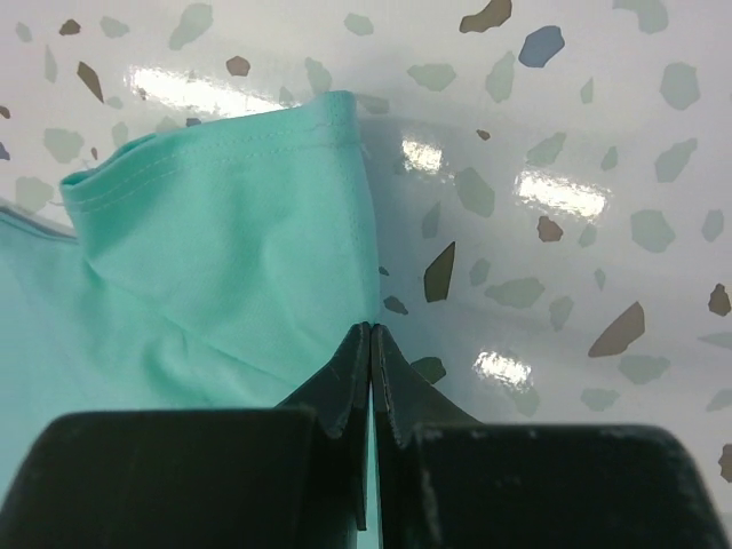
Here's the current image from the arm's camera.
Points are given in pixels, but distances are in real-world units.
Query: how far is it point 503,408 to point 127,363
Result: around 0.177 m
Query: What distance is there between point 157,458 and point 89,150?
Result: around 0.220 m
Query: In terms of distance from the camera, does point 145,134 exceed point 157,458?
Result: yes
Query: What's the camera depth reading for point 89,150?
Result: around 0.205 m
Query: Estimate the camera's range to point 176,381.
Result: around 0.211 m
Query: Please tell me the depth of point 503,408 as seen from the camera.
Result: around 0.195 m
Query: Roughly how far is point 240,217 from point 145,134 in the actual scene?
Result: around 0.064 m
